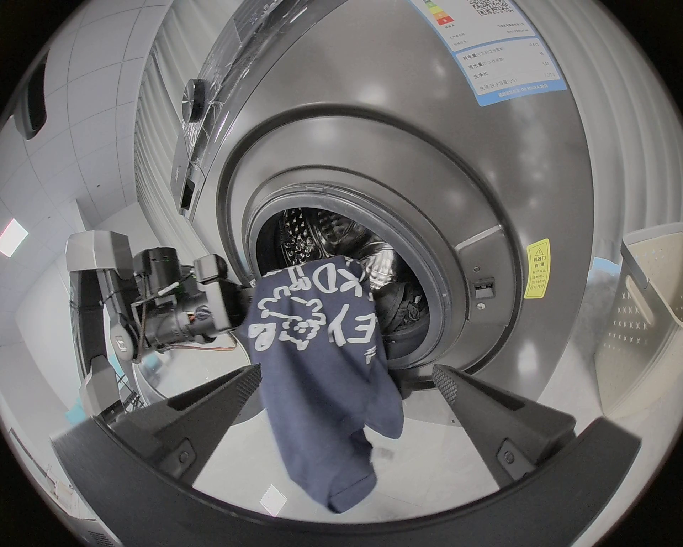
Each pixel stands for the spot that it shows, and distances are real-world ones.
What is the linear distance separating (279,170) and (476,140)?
0.178m

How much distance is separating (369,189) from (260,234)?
17.6 cm

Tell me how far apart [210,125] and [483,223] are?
0.303 m

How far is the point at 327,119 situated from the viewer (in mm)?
120

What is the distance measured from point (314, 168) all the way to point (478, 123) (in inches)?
5.35

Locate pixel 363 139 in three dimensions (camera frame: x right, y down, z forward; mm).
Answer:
(16, -101, 121)

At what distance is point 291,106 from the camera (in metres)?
0.119

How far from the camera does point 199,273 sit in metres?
0.164

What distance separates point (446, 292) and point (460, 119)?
5.50 inches

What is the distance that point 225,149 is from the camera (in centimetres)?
17.5

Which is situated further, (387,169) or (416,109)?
(387,169)

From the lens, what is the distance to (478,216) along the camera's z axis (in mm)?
113

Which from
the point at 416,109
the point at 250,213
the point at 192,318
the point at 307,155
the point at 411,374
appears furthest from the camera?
the point at 411,374

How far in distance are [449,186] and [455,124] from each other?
4.3 centimetres

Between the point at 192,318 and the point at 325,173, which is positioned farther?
the point at 192,318

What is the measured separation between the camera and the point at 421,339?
0.268m

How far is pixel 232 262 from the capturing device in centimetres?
35.1

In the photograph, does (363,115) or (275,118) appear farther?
(275,118)

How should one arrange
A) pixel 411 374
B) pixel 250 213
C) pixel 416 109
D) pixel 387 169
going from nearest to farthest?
1. pixel 416 109
2. pixel 387 169
3. pixel 250 213
4. pixel 411 374

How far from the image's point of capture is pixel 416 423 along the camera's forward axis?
0.411 metres

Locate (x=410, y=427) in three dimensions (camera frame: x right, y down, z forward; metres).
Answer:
(0.191, 0.434, 0.408)

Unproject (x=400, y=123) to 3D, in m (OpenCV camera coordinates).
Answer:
(0.039, -0.100, 0.100)

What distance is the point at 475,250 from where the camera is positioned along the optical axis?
129 mm
